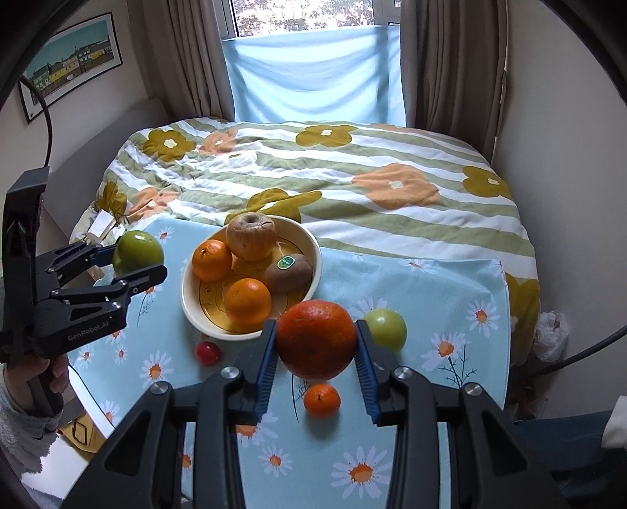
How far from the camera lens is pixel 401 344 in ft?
0.742

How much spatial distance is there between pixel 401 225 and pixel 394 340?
464 millimetres

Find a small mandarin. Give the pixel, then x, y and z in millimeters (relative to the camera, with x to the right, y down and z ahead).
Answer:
(322, 400), at (8, 128, 206)

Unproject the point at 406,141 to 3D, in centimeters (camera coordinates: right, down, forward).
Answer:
(40.2, -55.2, 89.4)

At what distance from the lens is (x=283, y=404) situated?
0.232 m

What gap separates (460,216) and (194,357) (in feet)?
2.372

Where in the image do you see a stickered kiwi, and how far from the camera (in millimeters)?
(288, 272), 286 millimeters

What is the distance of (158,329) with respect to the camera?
300 millimetres

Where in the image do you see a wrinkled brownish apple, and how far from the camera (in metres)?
[251, 235], 0.300 metres

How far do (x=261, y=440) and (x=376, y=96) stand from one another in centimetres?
158.7

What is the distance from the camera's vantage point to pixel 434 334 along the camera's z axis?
0.260 m

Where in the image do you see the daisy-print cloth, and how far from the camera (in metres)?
(431, 290), 0.296 metres

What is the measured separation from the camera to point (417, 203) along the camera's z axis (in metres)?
0.659

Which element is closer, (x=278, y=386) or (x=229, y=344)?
(x=278, y=386)

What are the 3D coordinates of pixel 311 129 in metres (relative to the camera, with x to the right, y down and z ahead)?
(-0.012, -0.663, 1.019)

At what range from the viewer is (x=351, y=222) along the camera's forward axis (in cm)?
64.2

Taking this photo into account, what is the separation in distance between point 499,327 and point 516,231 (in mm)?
473

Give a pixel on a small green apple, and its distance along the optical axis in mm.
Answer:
(386, 329), 226 mm

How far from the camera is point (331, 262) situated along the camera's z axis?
1.123 ft

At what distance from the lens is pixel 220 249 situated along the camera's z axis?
1.022 feet

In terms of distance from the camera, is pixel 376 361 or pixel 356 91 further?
pixel 356 91

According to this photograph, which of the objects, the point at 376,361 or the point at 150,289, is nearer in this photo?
the point at 376,361
